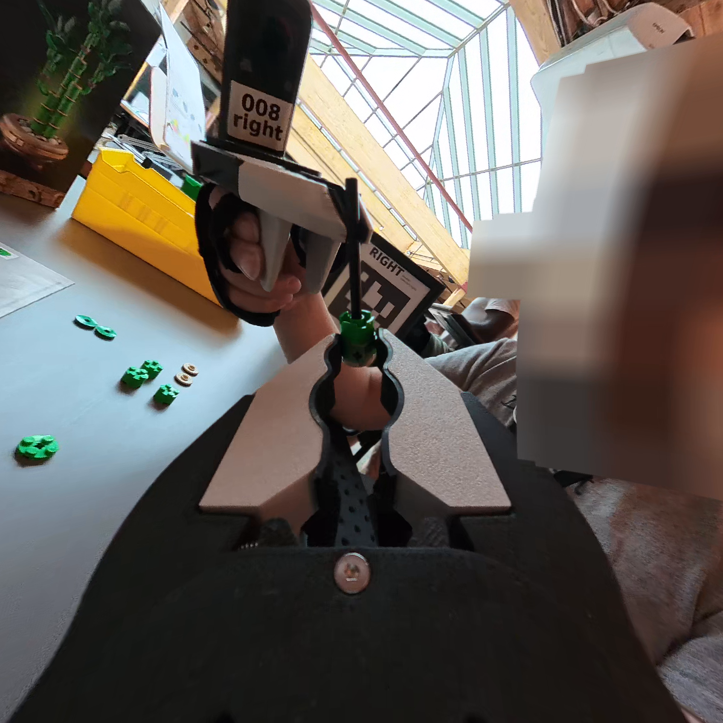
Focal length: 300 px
Prompt: Relative to pixel (218, 340), how far back does pixel (196, 115) sit? Tell me briefly.
Response: Approximately 800mm.

Prompt: How much extra depth does pixel (247, 106) have over pixel (306, 581)? Tell me briefly.
Response: 146mm, approximately.

Prompt: From this vantage point, how far off is pixel (622, 525)? Answer in a sentence.
Response: The depth is 278mm.

Prompt: what depth is pixel (14, 37) at
Tell me briefly.
Response: Approximately 277mm.

Prompt: How far off is pixel (323, 20) from whoever took this picture? Tell me briefly.
Response: Close to 4979mm.

Prompt: how far between pixel (306, 581) and pixel (218, 340)
Answer in a sentence.
Response: It's about 442mm.

